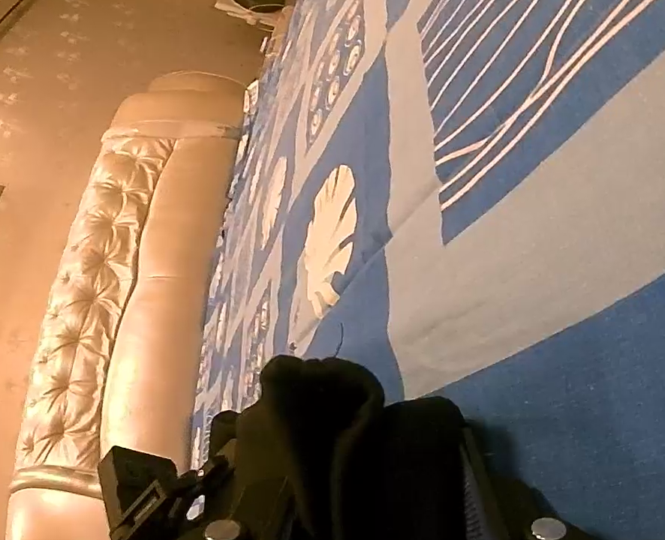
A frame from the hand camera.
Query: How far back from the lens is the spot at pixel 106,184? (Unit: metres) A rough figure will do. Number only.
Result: 1.6
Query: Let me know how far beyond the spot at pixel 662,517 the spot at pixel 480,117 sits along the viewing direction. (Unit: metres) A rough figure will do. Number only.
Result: 0.1
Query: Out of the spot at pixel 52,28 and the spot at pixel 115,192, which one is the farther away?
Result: spot at pixel 52,28
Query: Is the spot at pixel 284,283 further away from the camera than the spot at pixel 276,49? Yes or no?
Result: no
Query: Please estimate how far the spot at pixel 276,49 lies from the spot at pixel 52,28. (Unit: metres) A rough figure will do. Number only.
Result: 1.6
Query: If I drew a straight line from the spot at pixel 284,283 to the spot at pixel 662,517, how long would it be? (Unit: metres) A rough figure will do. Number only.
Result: 0.4
